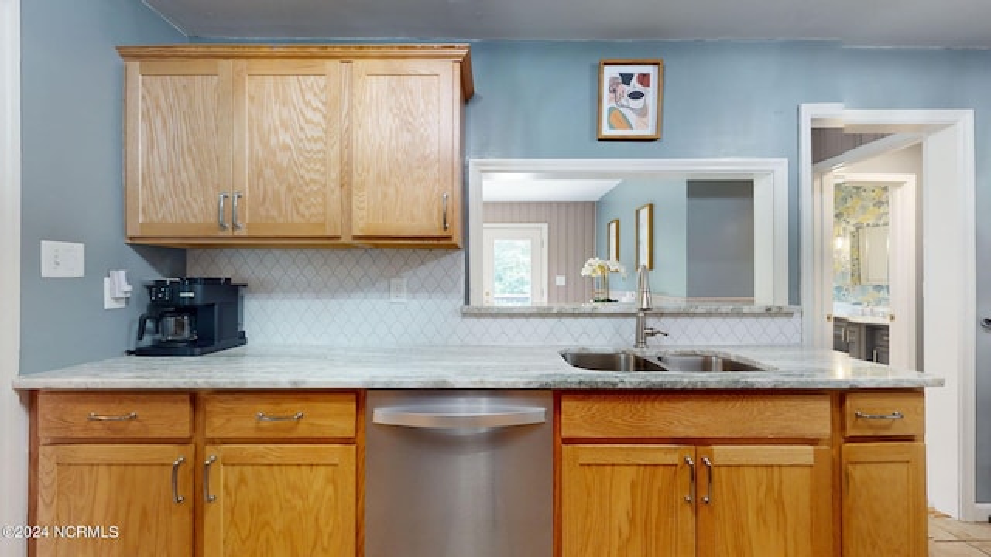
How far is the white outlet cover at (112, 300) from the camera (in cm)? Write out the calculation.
Edge pixels: (108, 277), (108, 310)
Physical size ≈ 12.0 cm
Size in the image = 310 - 277 = 33 px
Focal length ≈ 480 px
Depth = focal length * physical size / size in the image = 480 * 12.0 / 33 = 174.5 cm
